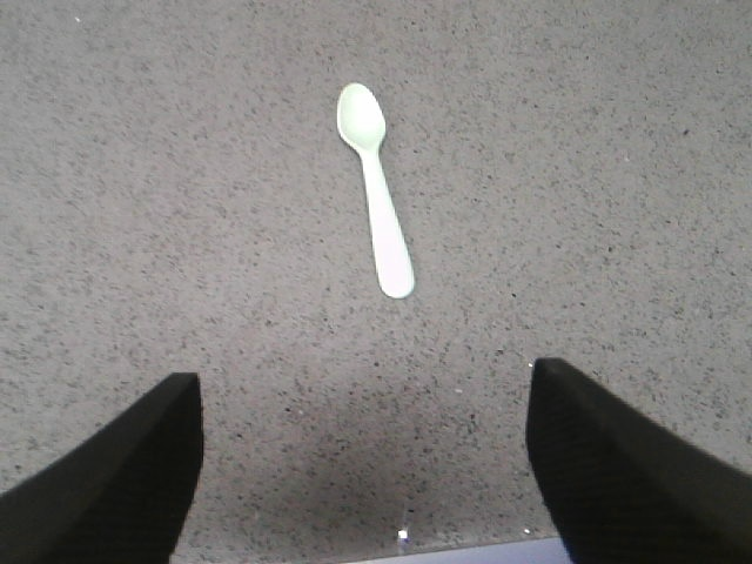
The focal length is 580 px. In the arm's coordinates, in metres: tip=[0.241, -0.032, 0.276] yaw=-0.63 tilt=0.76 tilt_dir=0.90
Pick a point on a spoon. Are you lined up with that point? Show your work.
Spoon: pixel (361, 123)
Where the gripper would land if lowered vertically: (340, 454)
Offset right in the image: about 0.010 m
Offset up in the image: about 0.212 m
Image right, in the arm's axes = (cos(yaw), sin(yaw)) = (cos(-0.63), sin(-0.63)) = (0.808, -0.589)
Image up, in the arm's axes = (-sin(yaw), cos(yaw)) = (0.589, 0.808)
Move = offset right * image right + offset up * image up = 0.010 * (0.808, -0.589) + 0.212 * (0.589, 0.808) = (0.133, 0.165) m
New position = tip + move = (0.241, -0.032) + (0.133, 0.165) = (0.374, 0.133) m
Length of the move = sqrt(0.133^2 + 0.165^2) = 0.212 m
Lined up (within 0.02 m)? 0.212 >= 0.02, so no
